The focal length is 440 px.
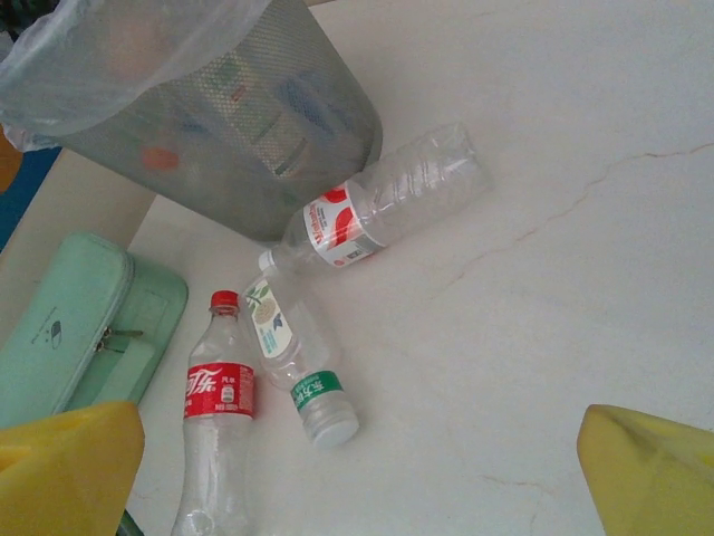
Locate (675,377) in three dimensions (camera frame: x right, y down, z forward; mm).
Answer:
(191, 65, 258)

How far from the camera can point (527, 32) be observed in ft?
1.372

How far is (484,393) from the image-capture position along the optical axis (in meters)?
0.313

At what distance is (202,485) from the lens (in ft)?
1.163

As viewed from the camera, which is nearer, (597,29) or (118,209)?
(597,29)

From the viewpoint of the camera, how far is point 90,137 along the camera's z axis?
30.5cm

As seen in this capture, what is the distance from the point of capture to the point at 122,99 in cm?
26.6

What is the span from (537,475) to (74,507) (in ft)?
0.907

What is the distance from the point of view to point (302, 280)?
0.429 metres

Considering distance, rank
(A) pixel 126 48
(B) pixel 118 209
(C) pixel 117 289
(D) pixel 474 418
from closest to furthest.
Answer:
(A) pixel 126 48 → (D) pixel 474 418 → (C) pixel 117 289 → (B) pixel 118 209

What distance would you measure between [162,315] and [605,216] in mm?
463

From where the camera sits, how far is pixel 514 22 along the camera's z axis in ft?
1.417

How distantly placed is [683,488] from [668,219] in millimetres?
284

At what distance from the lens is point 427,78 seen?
46.7 centimetres

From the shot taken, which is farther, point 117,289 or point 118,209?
point 118,209

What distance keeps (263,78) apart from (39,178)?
1.631ft

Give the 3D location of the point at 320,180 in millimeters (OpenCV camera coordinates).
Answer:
(-31, -79, 395)

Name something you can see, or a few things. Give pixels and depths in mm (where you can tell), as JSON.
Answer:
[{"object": "pale worktop", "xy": [536, 280], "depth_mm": 324}, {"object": "red-capped clear bottle", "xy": [220, 408]}]
